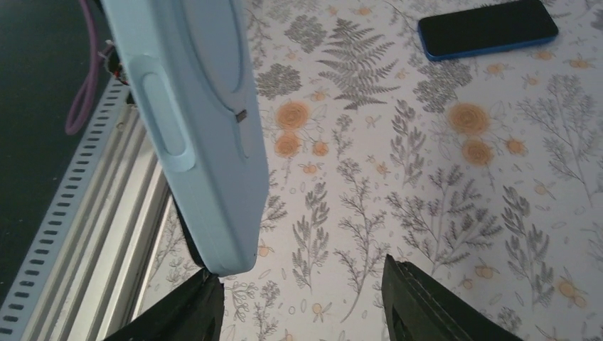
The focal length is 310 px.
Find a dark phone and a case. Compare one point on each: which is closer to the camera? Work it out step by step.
Dark phone: pixel (508, 26), depth ≈ 36.4 cm
Case: pixel (178, 37), depth ≈ 7.0 cm
Compare the depths: 7.0 < 36.4
Answer: case
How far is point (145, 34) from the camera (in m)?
0.064
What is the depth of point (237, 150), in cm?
9.9
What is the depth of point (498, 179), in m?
0.297
